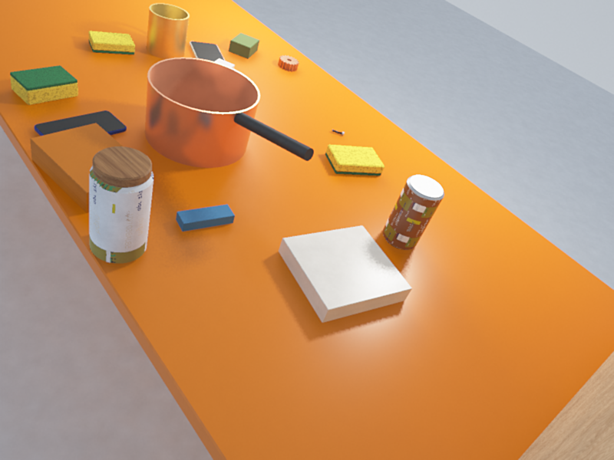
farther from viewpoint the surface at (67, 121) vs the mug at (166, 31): The mug at (166, 31)
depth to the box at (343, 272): 774 mm
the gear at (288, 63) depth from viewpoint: 1326 mm
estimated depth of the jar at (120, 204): 632 mm
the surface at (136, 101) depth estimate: 1028 mm
